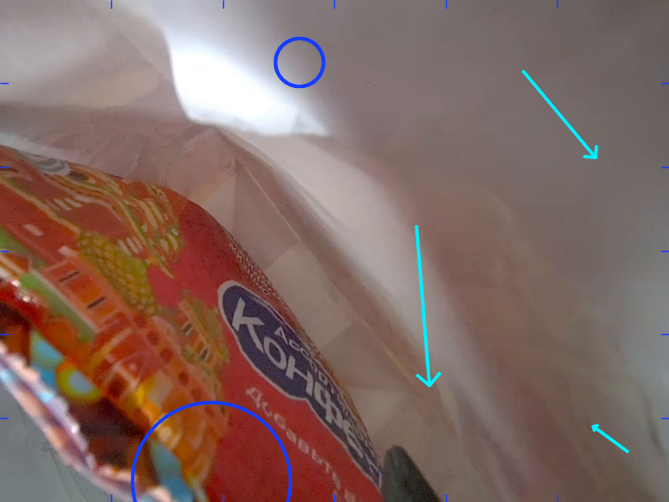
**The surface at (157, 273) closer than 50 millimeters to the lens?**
No

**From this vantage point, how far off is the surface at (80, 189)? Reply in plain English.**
88 millimeters from the camera.

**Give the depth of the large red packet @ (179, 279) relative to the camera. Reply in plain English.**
Maybe 95 millimeters.

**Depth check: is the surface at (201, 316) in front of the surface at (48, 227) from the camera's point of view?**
No

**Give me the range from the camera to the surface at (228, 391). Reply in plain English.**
Close to 81 millimeters.

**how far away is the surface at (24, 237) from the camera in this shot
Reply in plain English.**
It's 64 millimeters away.

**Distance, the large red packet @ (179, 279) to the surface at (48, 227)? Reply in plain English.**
Somewhere around 32 millimeters.

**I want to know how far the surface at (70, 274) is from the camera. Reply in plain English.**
The camera is 66 millimeters from the surface at (70, 274).

